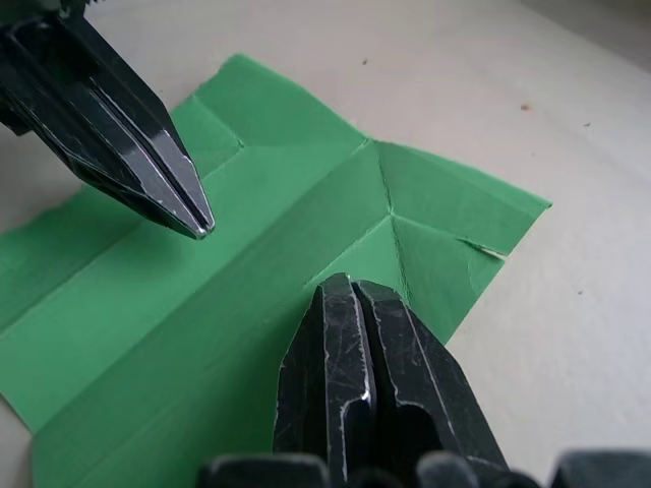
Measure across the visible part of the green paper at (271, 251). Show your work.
Real span ≈ 14.5 cm
Opposite edges: (34, 437), (405, 147)
Span in pixels = √((405 − 34)² + (437 − 147)²) = 471 px
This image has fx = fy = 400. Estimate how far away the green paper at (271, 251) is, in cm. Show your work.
Depth = focal length × real span / span in pixels = 400 × 14.5 / 471 = 12.3 cm
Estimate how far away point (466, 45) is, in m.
0.201
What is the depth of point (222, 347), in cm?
11.1
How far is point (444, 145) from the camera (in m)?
0.155
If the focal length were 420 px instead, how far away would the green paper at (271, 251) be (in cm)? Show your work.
Depth = focal length × real span / span in pixels = 420 × 14.5 / 471 = 12.9 cm
